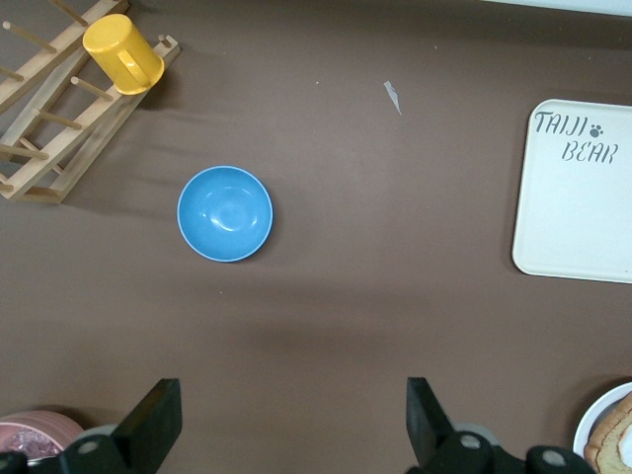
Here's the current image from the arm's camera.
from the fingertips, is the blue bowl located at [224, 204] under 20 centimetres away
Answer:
No.
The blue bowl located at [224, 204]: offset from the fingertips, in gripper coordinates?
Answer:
13.1 centimetres to the left, then 8.1 centimetres up, then 41.3 centimetres forward.
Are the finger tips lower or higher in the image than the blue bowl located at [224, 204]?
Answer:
Lower.
